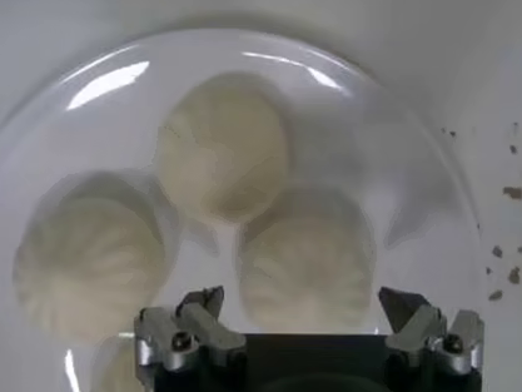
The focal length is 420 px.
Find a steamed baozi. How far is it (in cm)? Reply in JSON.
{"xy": [304, 258], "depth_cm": 24.4}
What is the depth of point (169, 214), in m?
0.258
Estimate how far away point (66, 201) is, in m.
0.247
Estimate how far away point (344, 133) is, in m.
0.261
